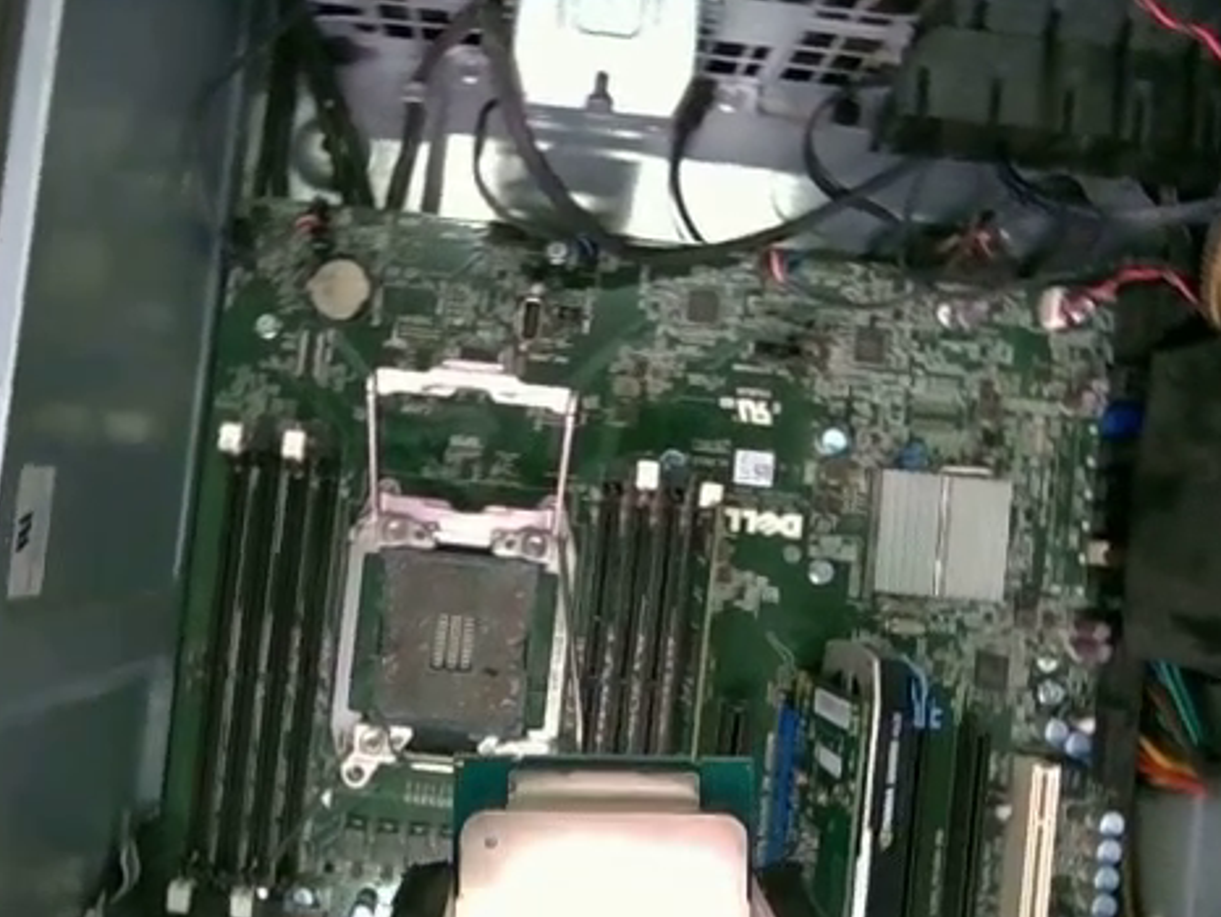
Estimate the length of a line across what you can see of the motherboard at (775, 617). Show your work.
Physical size ≈ 30.4 cm
Edge pixels: (189, 601), (1093, 626)
Size in the image = √((1093 − 189)² + (626 − 601)²) = 904 px
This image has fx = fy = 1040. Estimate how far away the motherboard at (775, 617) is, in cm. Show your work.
Distance from the camera = focal length × physical size ÷ size in the image = 1040 × 30.4 ÷ 904 = 35.0 cm
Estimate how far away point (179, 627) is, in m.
0.35
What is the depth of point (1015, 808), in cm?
34.2
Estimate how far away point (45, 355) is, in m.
0.22
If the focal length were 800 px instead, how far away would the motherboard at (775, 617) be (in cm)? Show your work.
Distance from the camera = focal length × physical size ÷ size in the image = 800 × 30.4 ÷ 904 = 26.9 cm
